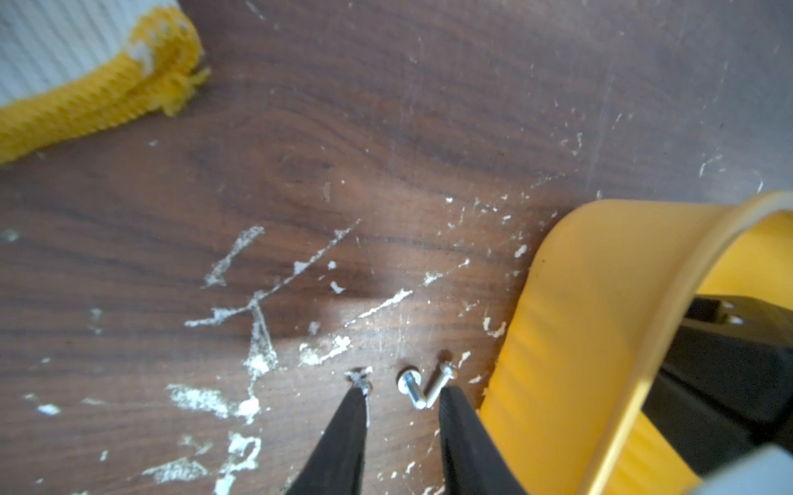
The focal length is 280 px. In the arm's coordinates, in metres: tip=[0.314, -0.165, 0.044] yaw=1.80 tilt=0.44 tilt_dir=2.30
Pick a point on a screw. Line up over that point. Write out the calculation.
Screw: at (409, 380)
Going straight down, the gripper lands at: (372, 347)
Gap right in the picture ≈ 0.018 m
Gap up in the picture ≈ -0.020 m
Picture right, in the arm's axes = (cos(yaw), sin(yaw)) = (cos(1.80), sin(1.80)) = (-0.227, 0.974)
Picture up, in the arm's axes = (-sin(yaw), cos(yaw)) = (-0.974, -0.227)
Move = gap right × picture right + gap up × picture up = 0.018 × (-0.227, 0.974) + (-0.020) × (-0.974, -0.227) = (0.015, 0.022) m
Goal = tip + move = (0.314, -0.165) + (0.015, 0.022) = (0.329, -0.143) m
Distance to move = √(0.015² + 0.022²) = 0.027 m
Lined up already (within 0.02 m)? 0.027 ≥ 0.02, so no
